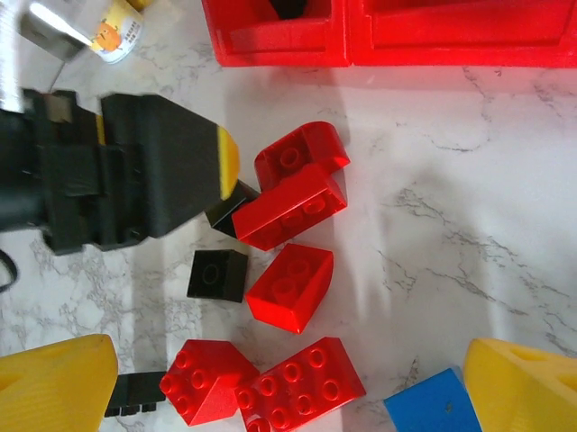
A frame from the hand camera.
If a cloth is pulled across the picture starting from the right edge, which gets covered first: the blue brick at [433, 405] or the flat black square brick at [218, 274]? the blue brick
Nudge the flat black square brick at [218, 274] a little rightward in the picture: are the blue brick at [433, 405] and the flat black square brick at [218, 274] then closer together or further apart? closer together
